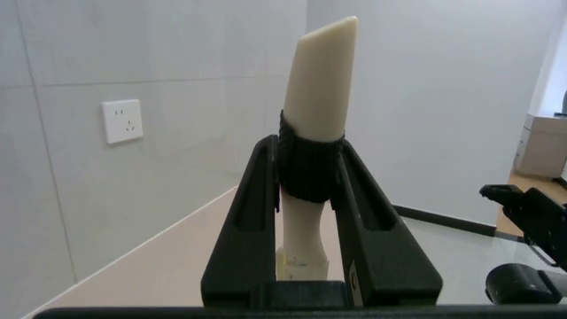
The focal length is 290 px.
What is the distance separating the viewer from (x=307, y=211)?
11.5 cm
